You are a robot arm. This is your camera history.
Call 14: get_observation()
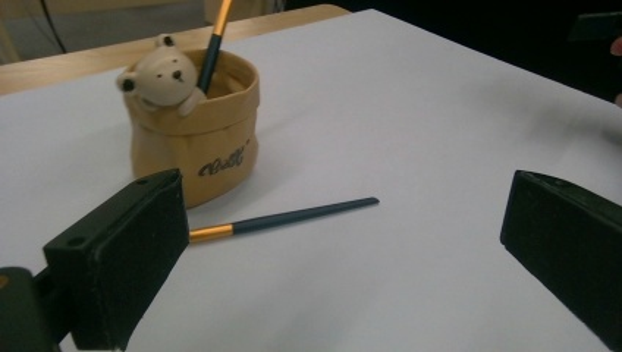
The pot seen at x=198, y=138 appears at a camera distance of 7.0 inches.
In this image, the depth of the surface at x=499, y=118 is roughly 14.5 inches.
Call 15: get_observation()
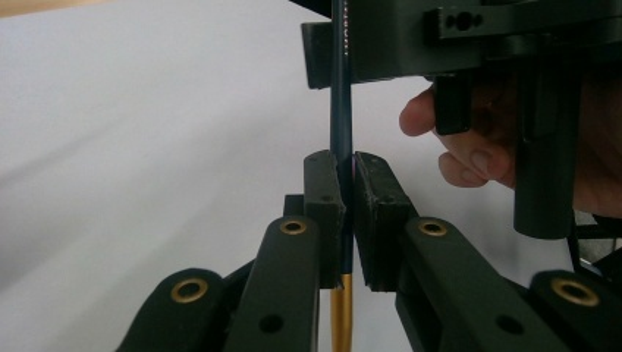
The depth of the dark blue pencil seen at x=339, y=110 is 3.6 inches.
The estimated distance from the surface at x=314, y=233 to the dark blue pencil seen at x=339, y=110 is 1.6 inches.
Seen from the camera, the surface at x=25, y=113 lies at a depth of 8.1 inches.
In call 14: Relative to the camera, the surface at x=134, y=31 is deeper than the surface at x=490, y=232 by 66.4 inches.
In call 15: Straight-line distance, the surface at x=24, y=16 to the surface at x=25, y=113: 5.7 inches.
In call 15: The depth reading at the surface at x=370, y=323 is 6.5 inches.
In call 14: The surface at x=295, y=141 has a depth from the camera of 11.1 inches.
